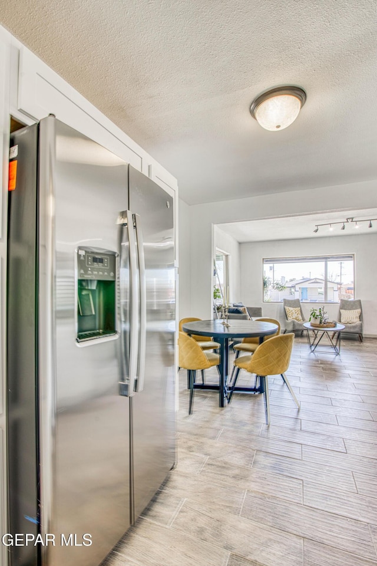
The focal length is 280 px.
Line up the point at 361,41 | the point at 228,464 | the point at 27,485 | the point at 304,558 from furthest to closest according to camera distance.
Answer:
the point at 228,464 → the point at 361,41 → the point at 304,558 → the point at 27,485

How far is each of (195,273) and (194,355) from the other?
89.1 inches

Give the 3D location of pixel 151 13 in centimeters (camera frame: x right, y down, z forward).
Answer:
(-19, -136, 141)

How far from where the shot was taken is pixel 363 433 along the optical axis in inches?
92.7

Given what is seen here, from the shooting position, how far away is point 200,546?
1332 mm

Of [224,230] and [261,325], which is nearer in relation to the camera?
[261,325]

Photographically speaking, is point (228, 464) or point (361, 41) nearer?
point (361, 41)

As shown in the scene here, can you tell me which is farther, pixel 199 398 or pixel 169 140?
pixel 199 398

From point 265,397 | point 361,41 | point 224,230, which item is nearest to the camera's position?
point 361,41

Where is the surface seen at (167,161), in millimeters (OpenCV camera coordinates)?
(-232, -1348, 3086)

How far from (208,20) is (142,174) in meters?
0.86

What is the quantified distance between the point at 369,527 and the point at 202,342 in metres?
2.35

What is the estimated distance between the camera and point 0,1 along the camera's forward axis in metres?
1.36

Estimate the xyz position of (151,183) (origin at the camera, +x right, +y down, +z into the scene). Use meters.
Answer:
(-0.21, -0.56, 1.57)

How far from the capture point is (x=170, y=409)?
1.71 meters

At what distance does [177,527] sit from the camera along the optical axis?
4.72 ft

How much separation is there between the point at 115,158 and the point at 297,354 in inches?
200

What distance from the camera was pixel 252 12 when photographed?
1.39m

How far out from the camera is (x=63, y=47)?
64.4 inches

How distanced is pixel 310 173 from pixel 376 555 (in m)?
3.46

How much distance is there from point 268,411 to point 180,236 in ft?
9.31

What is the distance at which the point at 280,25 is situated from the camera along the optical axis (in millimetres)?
1470

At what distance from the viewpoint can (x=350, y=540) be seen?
1374 millimetres
